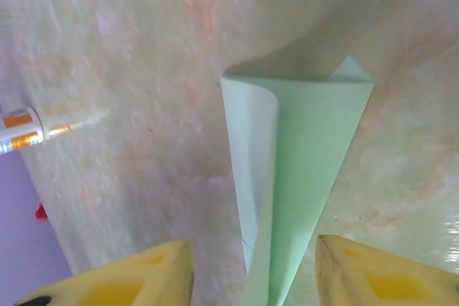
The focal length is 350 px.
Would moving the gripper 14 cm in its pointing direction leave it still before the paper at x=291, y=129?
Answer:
no
